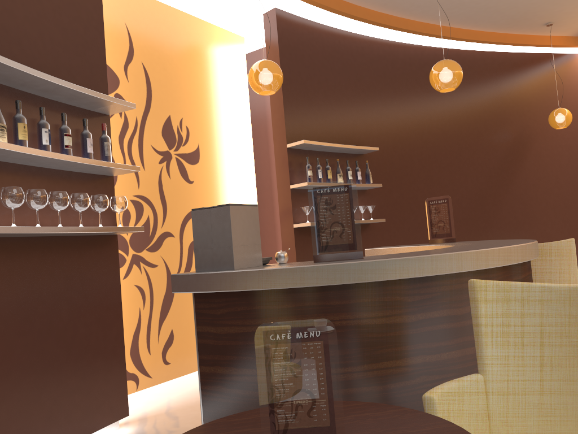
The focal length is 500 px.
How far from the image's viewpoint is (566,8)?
6.62 meters

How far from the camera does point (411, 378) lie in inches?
94.0

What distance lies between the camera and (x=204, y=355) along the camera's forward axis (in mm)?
2582

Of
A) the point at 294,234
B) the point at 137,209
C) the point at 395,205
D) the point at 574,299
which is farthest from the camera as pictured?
the point at 395,205

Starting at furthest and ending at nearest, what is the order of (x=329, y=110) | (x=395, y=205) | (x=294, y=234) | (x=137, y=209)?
(x=395, y=205)
(x=329, y=110)
(x=294, y=234)
(x=137, y=209)

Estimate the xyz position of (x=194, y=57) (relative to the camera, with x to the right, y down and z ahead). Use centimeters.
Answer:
(-104, -174, 548)

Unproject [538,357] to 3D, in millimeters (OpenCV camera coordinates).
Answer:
(896, 503, 1795)

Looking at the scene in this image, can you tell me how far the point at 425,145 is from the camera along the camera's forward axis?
6.84m

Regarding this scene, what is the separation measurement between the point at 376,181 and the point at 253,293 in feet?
13.7

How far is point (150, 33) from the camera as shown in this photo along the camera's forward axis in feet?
16.5

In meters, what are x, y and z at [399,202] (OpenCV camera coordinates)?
(1.45, -0.20, 6.53)

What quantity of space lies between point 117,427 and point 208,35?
13.7 feet

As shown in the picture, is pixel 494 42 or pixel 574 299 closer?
pixel 574 299

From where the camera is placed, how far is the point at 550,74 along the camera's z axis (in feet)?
25.3

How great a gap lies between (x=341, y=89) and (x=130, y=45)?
2.54m

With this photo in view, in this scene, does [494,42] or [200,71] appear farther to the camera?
[494,42]

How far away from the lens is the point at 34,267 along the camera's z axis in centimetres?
293

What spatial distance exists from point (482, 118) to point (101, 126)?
18.7 feet

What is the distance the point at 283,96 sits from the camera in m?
5.44

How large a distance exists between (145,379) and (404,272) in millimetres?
3140

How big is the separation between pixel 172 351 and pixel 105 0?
3.35 meters

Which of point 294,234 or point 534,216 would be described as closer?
point 294,234

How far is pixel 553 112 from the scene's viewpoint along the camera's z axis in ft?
22.8
